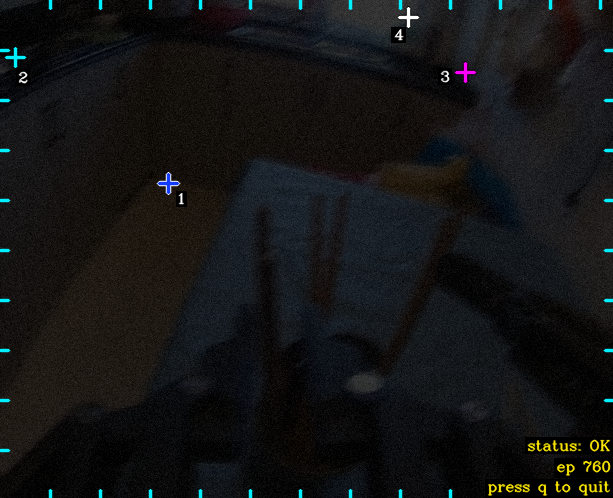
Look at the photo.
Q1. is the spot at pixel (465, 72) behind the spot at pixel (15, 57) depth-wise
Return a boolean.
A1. True

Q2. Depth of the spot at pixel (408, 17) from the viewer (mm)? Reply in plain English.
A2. The camera is 1653 millimetres from the spot at pixel (408, 17).

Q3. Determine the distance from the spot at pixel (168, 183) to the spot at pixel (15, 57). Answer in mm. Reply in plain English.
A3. approx 1095 millimetres

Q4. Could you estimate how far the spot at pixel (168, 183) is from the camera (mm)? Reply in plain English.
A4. 1708 millimetres.

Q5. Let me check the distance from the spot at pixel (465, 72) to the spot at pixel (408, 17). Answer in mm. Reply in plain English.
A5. Approximately 520 millimetres.

